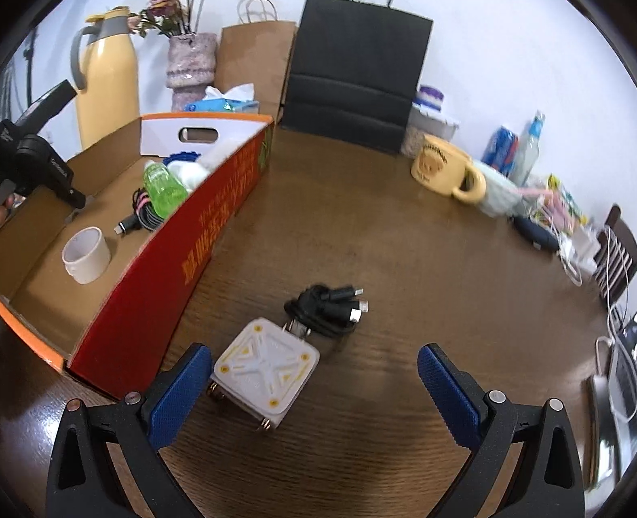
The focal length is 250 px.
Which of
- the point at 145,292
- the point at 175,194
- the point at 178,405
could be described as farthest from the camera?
the point at 175,194

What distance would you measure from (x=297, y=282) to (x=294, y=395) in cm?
9.9

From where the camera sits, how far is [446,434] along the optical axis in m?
0.116

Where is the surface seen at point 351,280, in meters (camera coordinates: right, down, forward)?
(0.027, 0.017, 0.198)

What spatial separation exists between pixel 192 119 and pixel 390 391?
385 mm

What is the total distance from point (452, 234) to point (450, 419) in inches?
10.51

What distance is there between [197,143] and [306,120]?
0.249 meters

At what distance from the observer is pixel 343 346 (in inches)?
6.07

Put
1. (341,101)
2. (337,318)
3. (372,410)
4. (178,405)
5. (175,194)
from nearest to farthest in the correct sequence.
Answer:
1. (178,405)
2. (372,410)
3. (337,318)
4. (175,194)
5. (341,101)

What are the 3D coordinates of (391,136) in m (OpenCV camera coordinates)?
(0.148, -0.250, 0.449)

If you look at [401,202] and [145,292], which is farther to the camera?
[401,202]

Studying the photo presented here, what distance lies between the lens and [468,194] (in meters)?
0.346

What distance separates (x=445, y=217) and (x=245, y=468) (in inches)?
13.94

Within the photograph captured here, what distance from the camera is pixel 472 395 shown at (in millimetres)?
62

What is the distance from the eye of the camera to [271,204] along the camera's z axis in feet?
0.836

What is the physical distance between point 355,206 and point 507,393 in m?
0.250

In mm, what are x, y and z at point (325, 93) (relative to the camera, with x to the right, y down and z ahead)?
(14, -330, 417)

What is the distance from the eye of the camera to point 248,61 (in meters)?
0.422

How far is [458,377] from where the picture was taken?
0.074 meters

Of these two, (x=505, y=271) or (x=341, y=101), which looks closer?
(x=505, y=271)

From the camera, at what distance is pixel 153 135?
28.5cm

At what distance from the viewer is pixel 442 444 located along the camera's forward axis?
0.110 m

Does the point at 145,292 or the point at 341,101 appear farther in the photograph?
the point at 341,101
